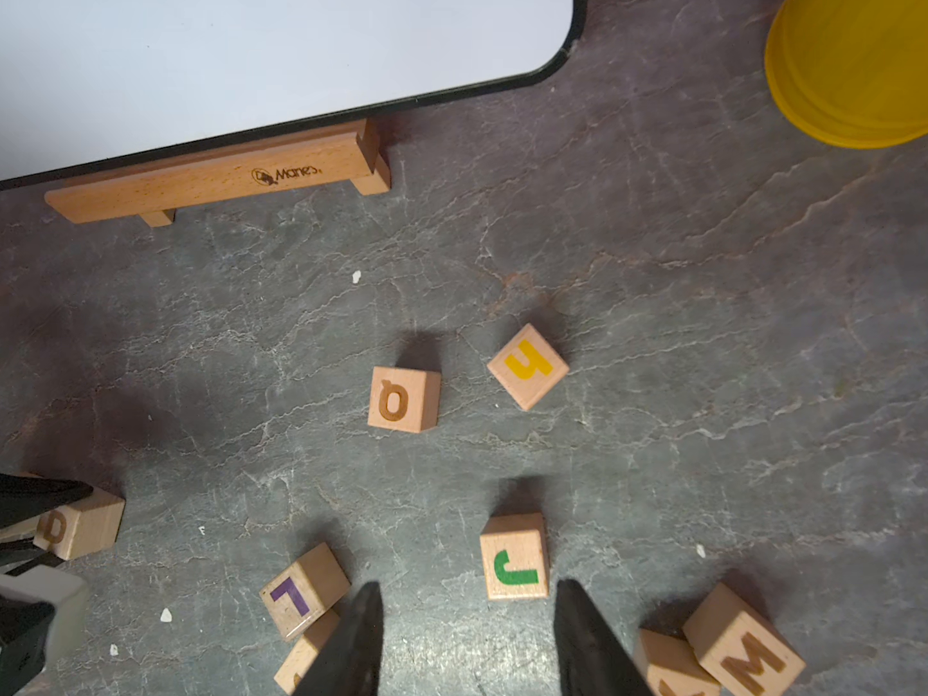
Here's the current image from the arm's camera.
My fingers reach the light-wood letter block at column 744, row 653 once I move 11.9 cm right, 9.8 cm down and 5.3 cm forward.
Relative to the jaws and in their own frame, the wooden stand at column 328, row 154 is 6.7 cm left, 7.9 cm up and 16.3 cm forward.
The up/down offset of the yellow pail at column 881, row 60 from the tool axis, in the gripper's own frame, is 11.1 cm up.
Measured from the fingertips in the gripper frame, the whiteboard at column 24, row 82 lies 21.2 cm left, 10.8 cm up and 17.5 cm forward.
The lateral offset of the yellow pail at column 881, row 60 from the gripper fingertips is 15.8 cm right.
